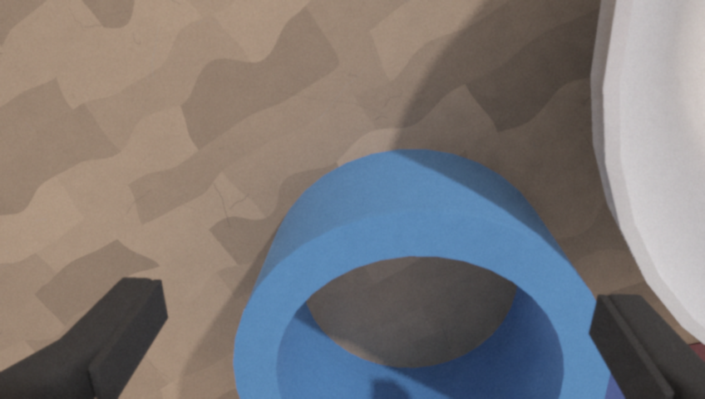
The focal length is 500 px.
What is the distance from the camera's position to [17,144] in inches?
6.53

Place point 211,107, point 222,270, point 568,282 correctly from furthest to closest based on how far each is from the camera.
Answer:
point 222,270 → point 211,107 → point 568,282

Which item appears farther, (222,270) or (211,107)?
(222,270)

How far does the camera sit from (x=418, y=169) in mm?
141

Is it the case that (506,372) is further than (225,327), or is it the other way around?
(225,327)

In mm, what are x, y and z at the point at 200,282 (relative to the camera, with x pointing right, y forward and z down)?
(-55, 183, 30)

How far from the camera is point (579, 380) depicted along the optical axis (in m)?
0.13

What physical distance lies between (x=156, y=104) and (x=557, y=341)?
136 mm

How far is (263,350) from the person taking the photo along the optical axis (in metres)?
0.13

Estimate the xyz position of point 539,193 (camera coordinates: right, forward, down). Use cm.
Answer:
(6.0, 16.3, -0.2)

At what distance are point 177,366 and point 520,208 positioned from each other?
0.14m

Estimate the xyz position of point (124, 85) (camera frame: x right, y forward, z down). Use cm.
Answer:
(-7.1, 15.6, -3.5)

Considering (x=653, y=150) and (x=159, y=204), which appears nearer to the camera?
(x=653, y=150)

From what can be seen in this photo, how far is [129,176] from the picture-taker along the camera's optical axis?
168 mm

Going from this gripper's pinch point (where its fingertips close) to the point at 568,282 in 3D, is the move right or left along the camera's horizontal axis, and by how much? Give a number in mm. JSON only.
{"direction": "right", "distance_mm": 47}

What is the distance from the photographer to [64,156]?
167 millimetres

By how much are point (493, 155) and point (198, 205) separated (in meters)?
0.10

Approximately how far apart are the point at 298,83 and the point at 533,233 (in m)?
0.08

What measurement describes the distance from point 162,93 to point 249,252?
2.36 inches

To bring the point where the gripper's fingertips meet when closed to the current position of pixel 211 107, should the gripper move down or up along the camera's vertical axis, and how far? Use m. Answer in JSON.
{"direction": "up", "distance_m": 0.051}

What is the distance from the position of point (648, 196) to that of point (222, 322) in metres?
0.15

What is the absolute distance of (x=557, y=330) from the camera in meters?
0.13

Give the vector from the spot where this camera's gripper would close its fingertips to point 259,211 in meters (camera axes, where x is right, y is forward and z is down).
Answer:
(-0.036, 0.066, -0.018)

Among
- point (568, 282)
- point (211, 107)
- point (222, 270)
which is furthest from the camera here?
point (222, 270)

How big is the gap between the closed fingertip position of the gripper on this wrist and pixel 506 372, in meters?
0.08

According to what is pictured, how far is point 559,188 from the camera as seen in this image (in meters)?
0.16

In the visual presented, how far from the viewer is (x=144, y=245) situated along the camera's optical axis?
0.585 ft
